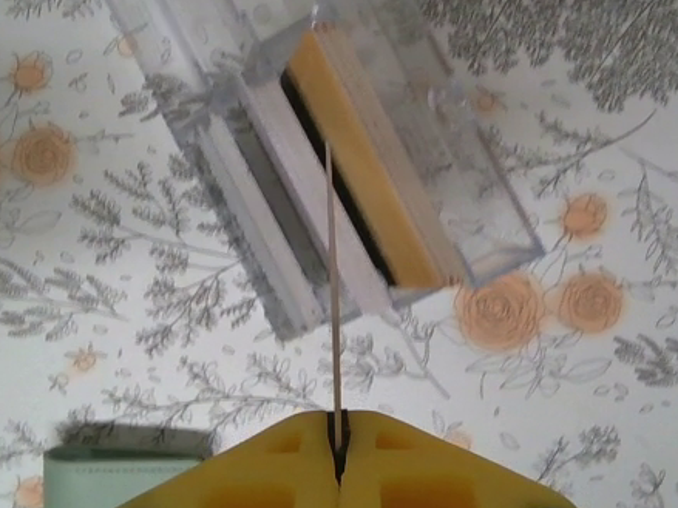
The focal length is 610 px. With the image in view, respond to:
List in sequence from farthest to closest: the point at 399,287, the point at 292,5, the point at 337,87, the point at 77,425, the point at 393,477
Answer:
the point at 77,425
the point at 292,5
the point at 399,287
the point at 337,87
the point at 393,477

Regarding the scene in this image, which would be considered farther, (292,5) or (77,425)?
(77,425)

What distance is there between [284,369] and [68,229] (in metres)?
0.120

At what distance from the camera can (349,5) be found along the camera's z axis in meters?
0.265

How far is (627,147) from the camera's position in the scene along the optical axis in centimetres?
26.7

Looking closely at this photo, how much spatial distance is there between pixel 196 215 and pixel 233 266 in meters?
0.029

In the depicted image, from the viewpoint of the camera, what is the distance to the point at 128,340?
283mm

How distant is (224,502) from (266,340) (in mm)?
209

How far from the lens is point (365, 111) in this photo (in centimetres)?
17.9

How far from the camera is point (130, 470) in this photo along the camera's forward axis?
271mm

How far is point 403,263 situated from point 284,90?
0.071 m

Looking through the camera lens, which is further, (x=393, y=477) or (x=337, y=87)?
(x=337, y=87)

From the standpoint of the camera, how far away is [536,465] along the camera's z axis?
282 mm

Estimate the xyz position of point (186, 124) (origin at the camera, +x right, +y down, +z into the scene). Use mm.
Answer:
(-70, -60, 272)

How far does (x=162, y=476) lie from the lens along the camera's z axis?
0.272 metres

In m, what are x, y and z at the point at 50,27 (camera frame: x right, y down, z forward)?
(-0.134, -0.105, 0.270)

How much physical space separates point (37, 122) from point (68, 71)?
0.028m

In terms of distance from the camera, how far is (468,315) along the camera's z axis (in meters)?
0.277

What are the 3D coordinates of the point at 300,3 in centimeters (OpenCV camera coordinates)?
(-1.8, -11.3, 26.5)

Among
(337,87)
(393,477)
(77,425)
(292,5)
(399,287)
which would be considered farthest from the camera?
(77,425)

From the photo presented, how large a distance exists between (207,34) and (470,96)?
0.122 metres

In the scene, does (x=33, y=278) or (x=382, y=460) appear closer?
(x=382, y=460)

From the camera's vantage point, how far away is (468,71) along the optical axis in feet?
0.872
